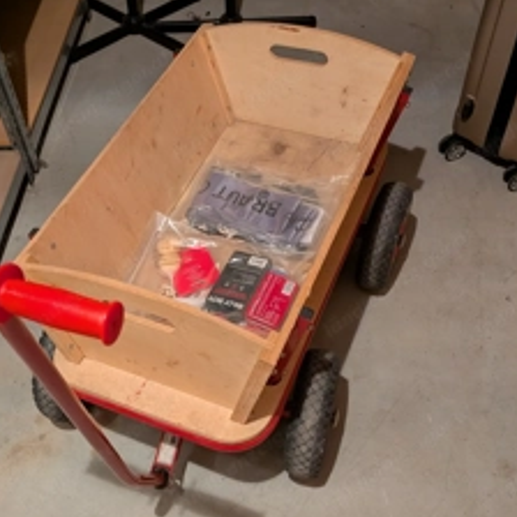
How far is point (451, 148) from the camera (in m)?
1.843
